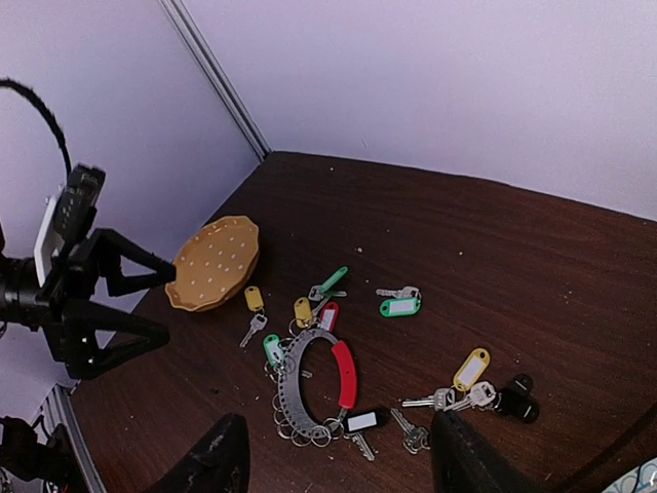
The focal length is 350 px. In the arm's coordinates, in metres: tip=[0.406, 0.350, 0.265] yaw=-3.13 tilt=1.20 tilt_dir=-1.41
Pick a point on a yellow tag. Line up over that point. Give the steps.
Yellow tag: pixel (470, 370)
Spot straight below the gripper: (436, 479)
Gap right in the picture ≈ 0.049 m
Gap up in the picture ≈ 0.100 m
Picture right, in the arm's axes = (cos(yaw), sin(yaw)) = (cos(-3.13), sin(-3.13)) = (-1.000, -0.012)
Picture up, in the arm's axes = (-sin(yaw), cos(yaw)) = (0.012, -1.000)
Move = gap right × picture right + gap up × picture up = 0.049 × (-1.000, -0.012) + 0.100 × (0.012, -1.000) = (-0.048, -0.101) m
Target = tip + move = (0.406, 0.350) + (-0.048, -0.101) = (0.358, 0.249) m
Length of the move = √((-0.048)² + (-0.101)²) = 0.112 m
Lined up before moving (within 0.02 m)? 0.112 ≥ 0.02, so no
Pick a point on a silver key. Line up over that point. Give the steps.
Silver key: pixel (259, 320)
Spot straight below the gripper: (436, 479)
Gap right in the picture ≈ -0.205 m
Gap up in the picture ≈ 0.221 m
Picture right, in the arm's axes = (cos(yaw), sin(yaw)) = (cos(-3.13), sin(-3.13)) = (-1.000, -0.012)
Picture up, in the arm's axes = (-sin(yaw), cos(yaw)) = (0.012, -1.000)
Move = gap right × picture right + gap up × picture up = -0.205 × (-1.000, -0.012) + 0.221 × (0.012, -1.000) = (0.208, -0.219) m
Target = tip + move = (0.406, 0.350) + (0.208, -0.219) = (0.614, 0.131) m
Length of the move = √(0.208² + (-0.219)²) = 0.302 m
Lined up before moving (within 0.02 m)? 0.302 ≥ 0.02, so no
